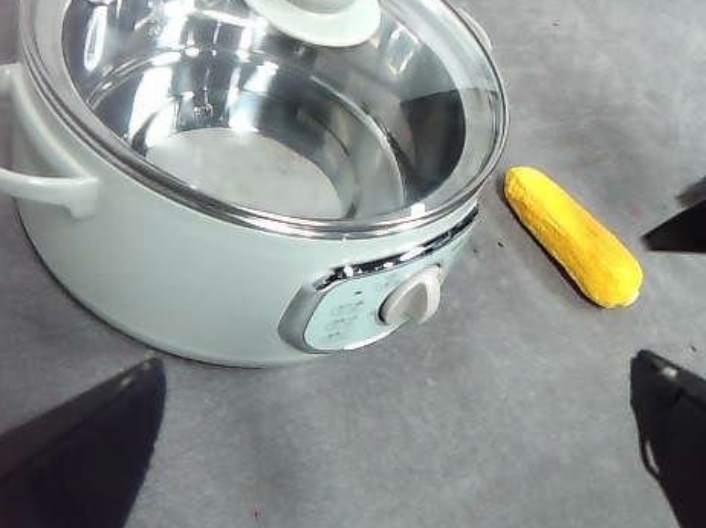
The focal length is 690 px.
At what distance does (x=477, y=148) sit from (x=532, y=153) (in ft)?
0.802

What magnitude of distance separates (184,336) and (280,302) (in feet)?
0.185

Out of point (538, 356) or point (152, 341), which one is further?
point (538, 356)

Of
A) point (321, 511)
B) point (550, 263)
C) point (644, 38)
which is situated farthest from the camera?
point (644, 38)

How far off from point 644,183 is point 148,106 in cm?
43.1

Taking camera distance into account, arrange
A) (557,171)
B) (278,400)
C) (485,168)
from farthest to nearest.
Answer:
(557,171), (278,400), (485,168)

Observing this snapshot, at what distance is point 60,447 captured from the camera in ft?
0.329

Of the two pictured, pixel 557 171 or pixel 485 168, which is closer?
pixel 485 168

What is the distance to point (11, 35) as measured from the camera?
47.9 cm

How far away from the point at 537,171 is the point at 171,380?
0.318 meters

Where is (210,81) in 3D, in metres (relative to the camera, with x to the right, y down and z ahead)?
(-0.091, -0.117, 0.446)

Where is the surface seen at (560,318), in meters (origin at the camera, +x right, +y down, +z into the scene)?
(0.147, 0.039, 0.487)

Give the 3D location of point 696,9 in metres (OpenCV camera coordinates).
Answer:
(0.444, -0.330, 0.865)

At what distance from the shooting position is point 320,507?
0.360m

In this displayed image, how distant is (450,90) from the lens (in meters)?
0.405

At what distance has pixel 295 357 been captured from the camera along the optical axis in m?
0.361

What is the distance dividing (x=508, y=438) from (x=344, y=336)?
0.140m

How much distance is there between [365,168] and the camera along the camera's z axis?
454mm

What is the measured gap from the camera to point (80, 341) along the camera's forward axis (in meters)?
0.374

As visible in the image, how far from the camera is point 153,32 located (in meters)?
0.392

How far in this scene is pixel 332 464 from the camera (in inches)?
14.78

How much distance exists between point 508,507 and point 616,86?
1.569ft

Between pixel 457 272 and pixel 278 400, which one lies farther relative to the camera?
pixel 457 272
